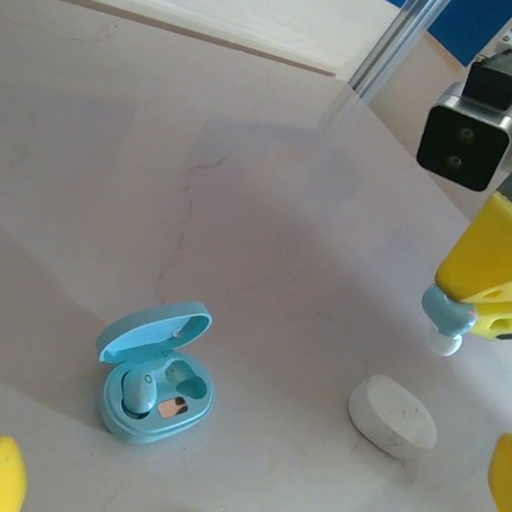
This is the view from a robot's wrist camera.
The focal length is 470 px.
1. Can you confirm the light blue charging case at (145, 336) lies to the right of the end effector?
No.
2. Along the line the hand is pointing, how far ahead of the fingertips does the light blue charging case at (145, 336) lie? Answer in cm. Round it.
About 12 centimetres.
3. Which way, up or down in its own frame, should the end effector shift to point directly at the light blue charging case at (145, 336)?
Down.
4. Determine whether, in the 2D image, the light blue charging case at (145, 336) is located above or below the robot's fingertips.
Above.
